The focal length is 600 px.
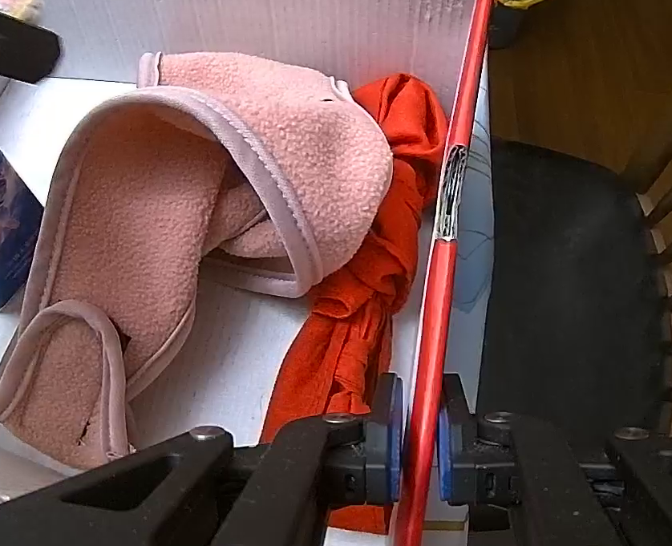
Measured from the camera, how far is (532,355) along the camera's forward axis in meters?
0.580

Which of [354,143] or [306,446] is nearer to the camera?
[306,446]

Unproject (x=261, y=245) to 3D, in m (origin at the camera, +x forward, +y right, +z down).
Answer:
(0.212, -0.027, -0.010)

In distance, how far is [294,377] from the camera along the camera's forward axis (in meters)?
0.207

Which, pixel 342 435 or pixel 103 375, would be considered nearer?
pixel 342 435

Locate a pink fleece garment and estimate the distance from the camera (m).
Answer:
[231,192], 0.208 m

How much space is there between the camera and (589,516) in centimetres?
6.1

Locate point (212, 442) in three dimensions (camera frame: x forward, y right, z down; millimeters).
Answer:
(86, -19, 25)

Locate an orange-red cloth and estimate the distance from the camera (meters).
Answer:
(375, 273), 0.213 meters

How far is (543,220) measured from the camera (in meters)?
0.646

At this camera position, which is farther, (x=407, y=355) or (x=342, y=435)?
(x=407, y=355)

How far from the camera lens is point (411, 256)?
8.63 inches

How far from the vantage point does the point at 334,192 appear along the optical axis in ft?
0.634

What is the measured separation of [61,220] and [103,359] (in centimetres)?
4.9

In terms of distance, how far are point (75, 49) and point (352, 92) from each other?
0.525 feet

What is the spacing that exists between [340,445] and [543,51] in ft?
4.517

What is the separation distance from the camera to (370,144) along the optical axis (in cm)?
20.0

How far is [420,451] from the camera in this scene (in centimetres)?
11.5

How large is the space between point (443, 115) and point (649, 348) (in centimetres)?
46.5
